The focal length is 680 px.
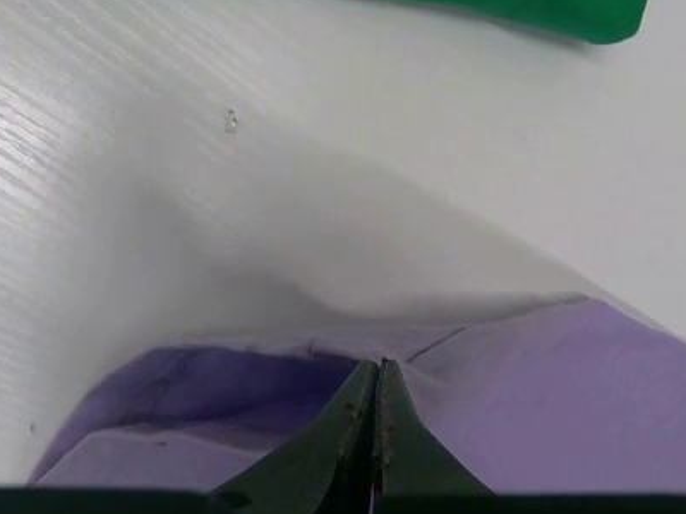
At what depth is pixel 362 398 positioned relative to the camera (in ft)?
0.387

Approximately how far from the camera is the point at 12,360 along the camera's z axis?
213 mm

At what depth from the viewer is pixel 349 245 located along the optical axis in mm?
242

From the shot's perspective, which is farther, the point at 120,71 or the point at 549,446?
the point at 549,446

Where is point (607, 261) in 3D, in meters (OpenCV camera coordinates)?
(0.113, 0.002, 0.279)

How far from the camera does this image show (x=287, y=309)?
0.238 metres

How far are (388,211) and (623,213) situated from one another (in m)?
0.108

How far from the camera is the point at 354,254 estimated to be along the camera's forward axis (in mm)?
244

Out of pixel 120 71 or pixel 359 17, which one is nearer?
pixel 120 71

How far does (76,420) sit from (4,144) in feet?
0.285

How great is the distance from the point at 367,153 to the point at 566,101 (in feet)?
0.286

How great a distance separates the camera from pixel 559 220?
0.270m

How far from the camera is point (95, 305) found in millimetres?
218

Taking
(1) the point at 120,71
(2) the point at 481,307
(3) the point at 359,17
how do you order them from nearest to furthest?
1. (1) the point at 120,71
2. (3) the point at 359,17
3. (2) the point at 481,307

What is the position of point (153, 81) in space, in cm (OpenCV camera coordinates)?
(-5.8, -5.4, 21.8)

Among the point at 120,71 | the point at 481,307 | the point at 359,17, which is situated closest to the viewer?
the point at 120,71

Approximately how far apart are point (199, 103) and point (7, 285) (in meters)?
0.081

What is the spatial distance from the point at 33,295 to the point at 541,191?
0.185 m

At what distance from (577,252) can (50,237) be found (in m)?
0.196

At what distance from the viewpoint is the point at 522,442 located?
0.276 metres

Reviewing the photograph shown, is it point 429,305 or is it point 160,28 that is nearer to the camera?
point 160,28

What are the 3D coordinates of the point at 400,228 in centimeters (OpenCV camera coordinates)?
(2.1, -1.0, 24.8)

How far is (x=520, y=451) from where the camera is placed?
0.904ft
